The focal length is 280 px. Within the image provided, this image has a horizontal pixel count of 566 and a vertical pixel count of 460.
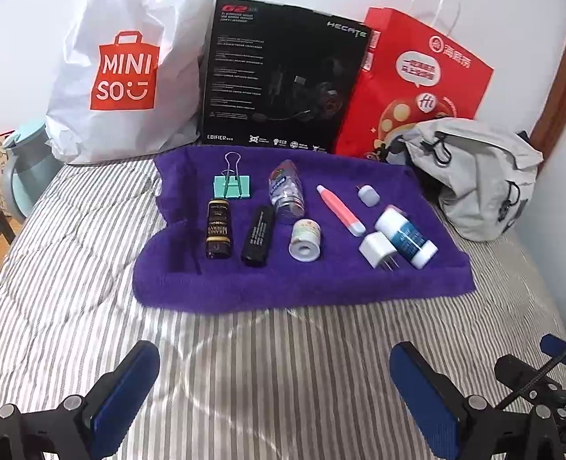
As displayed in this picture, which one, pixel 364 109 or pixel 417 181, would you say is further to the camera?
pixel 417 181

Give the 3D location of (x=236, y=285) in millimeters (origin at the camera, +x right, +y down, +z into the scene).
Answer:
(-35, 42, 203)

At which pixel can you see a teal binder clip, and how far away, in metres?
[233, 187], 0.316 metres

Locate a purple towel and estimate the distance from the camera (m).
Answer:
[234, 281], 0.203 m

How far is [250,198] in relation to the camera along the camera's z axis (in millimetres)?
325

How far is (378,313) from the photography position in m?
0.249

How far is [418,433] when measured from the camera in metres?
0.164

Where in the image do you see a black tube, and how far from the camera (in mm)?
(259, 236), 269 mm

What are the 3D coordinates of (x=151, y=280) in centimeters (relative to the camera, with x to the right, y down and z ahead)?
(-10.2, 3.7, 19.5)

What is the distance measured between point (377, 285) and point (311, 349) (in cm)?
8.4

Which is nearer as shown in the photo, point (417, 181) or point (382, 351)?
point (382, 351)

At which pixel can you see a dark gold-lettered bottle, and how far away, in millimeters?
[217,231], 265 millimeters

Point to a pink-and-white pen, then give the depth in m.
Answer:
(340, 209), 0.327 m

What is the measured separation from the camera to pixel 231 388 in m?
0.176

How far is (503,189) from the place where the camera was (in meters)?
0.310

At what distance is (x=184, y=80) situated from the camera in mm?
304

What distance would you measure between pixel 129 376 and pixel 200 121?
38.9 centimetres

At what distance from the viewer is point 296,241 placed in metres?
0.258

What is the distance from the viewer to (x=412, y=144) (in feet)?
1.210

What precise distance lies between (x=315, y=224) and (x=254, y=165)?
134 millimetres

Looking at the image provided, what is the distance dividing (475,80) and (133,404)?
0.547m

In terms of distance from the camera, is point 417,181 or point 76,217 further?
point 417,181

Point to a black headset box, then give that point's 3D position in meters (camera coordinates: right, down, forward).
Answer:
(279, 74), at (-0.003, -0.216, 0.340)
